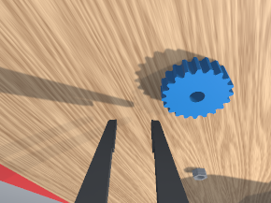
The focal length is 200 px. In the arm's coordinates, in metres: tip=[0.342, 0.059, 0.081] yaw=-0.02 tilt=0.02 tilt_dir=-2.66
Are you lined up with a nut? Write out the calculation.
Nut: at (200, 173)
Going straight down, the gripper lands at: (134, 108)
Offset right in the picture ≈ 0.066 m
Offset up in the picture ≈ -0.090 m
Picture right, in the arm's axes = (cos(yaw), sin(yaw)) = (cos(-0.02), sin(-0.02)) = (1.000, -0.020)
Picture up, in the arm's axes = (-sin(yaw), cos(yaw)) = (0.020, 1.000)
Move = offset right × picture right + offset up × picture up = 0.066 × (1.000, -0.020) + (-0.090) × (0.020, 1.000) = (0.064, -0.091) m
New position = tip + move = (0.342, 0.059) + (0.064, -0.091) = (0.406, -0.032) m
Distance to move = √(0.064² + (-0.091)²) = 0.111 m
Lined up (within 0.02 m)? 0.111 ≥ 0.02, so no
